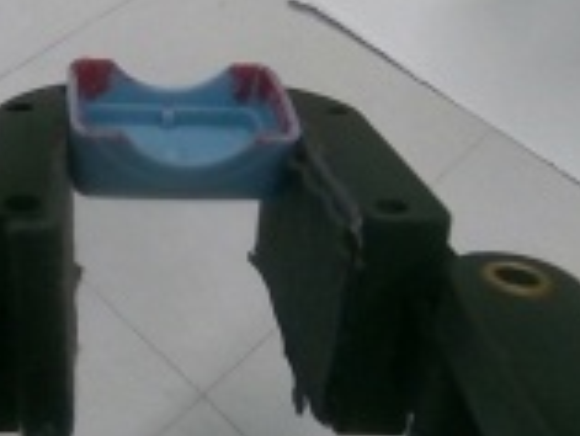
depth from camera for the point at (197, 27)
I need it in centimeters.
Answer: 20.9
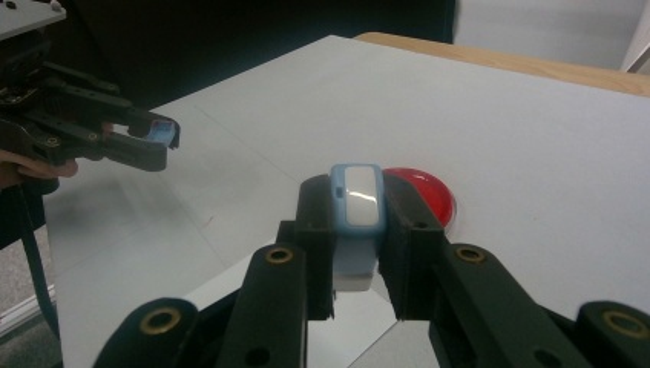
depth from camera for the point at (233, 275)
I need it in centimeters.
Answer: 23.3
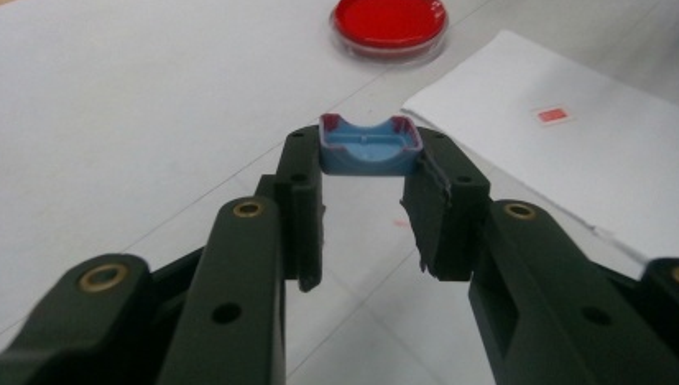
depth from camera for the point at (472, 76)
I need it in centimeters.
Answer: 22.1
